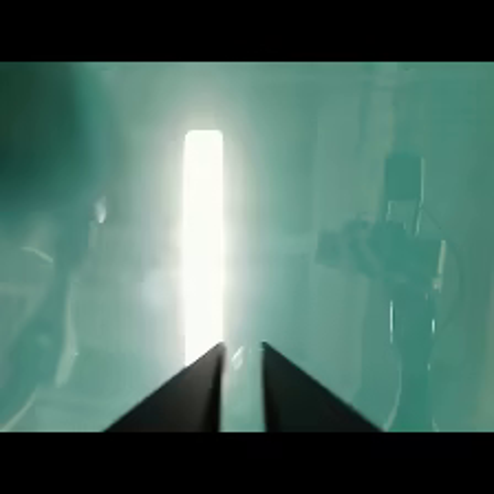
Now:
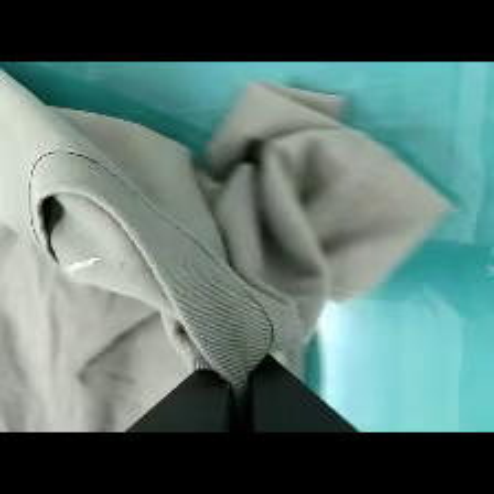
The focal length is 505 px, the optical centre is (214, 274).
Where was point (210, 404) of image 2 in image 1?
on the gripper
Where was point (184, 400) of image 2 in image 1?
on the gripper
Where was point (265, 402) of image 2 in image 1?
on the gripper
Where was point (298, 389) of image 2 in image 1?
on the gripper
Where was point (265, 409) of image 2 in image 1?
on the gripper
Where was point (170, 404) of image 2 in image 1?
on the gripper
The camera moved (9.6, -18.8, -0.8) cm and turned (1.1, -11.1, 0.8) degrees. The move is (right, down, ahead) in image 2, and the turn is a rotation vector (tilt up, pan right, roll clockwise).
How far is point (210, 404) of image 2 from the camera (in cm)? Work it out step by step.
In image 1: it moves with the camera, so can't triangulate
Estimated depth ~ 14.0 cm
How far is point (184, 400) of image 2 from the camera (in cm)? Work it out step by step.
In image 1: it moves with the camera, so can't triangulate
Estimated depth ~ 14.2 cm
